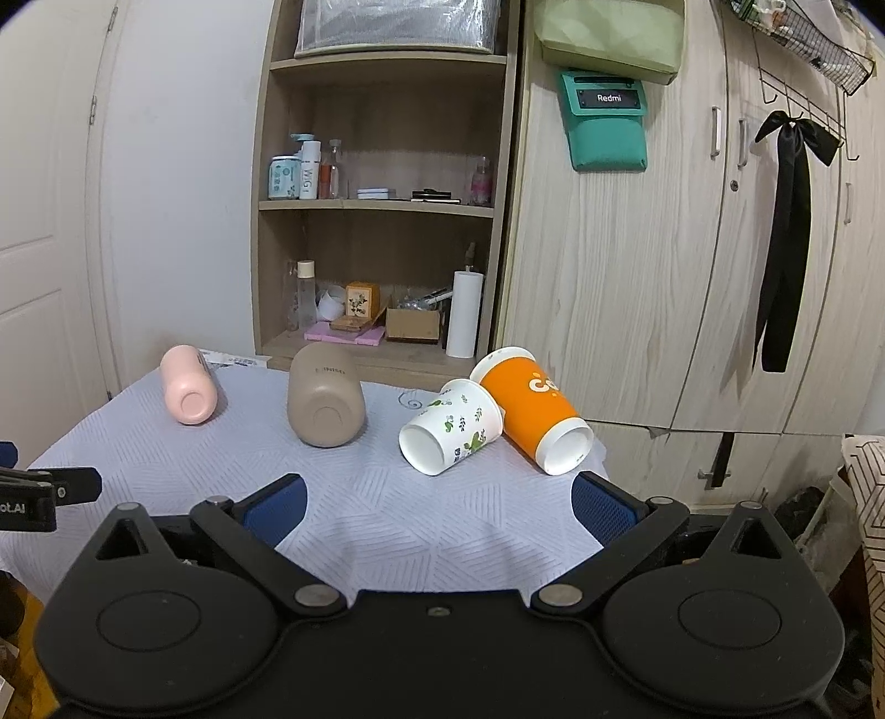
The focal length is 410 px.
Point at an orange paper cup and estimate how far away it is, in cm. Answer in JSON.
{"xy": [531, 410], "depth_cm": 39.0}
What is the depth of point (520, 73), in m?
0.588
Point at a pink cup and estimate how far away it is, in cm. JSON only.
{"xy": [188, 393], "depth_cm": 37.2}
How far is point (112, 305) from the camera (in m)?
1.154
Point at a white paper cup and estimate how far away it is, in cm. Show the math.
Pixel: (451, 426)
Endpoints: (402, 455), (492, 398)
Apparent size = sqrt((492 - 402)^2 + (455 - 398)^2) = 107 px
True size ≈ 10.0 cm
Distance = focal length * true size / apparent size = 410 * 10.0 / 107 = 38.3 cm
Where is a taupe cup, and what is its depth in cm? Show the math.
Pixel: (327, 396)
Endpoints: (287, 399), (362, 390)
Apparent size = sqrt((362 - 287)^2 + (399 - 390)^2) = 76 px
True size ≈ 7.2 cm
Distance = focal length * true size / apparent size = 410 * 7.2 / 76 = 38.8 cm
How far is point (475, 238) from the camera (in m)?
0.974
